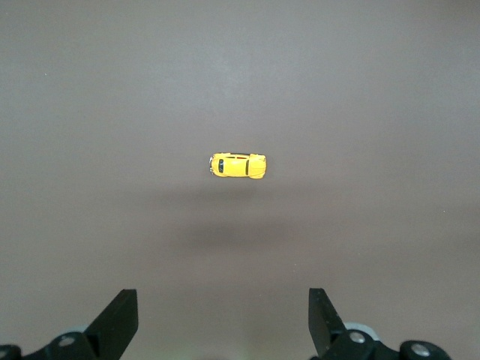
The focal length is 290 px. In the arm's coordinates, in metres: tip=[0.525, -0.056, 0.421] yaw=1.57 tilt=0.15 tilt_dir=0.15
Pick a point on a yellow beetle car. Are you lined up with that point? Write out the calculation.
Yellow beetle car: at (226, 164)
Spot straight below the gripper: (231, 166)
Error right in the picture: about -0.011 m
Error up in the picture: about 0.004 m
Picture right, in the arm's axes = (cos(yaw), sin(yaw)) = (cos(1.57), sin(1.57)) = (0.001, 1.000)
Picture up, in the arm's axes = (-sin(yaw), cos(yaw)) = (-1.000, 0.001)
Move = error right * picture right + error up * picture up = -0.011 * (0.001, 1.000) + 0.004 * (-1.000, 0.001) = (-0.004, -0.011) m
Goal = tip + move = (0.525, -0.056) + (-0.004, -0.011) = (0.521, -0.067) m
Distance to move = sqrt((-0.004)^2 + (-0.011)^2) = 0.012 m
Lined up (within 0.02 m)? 0.012 < 0.02, so yes
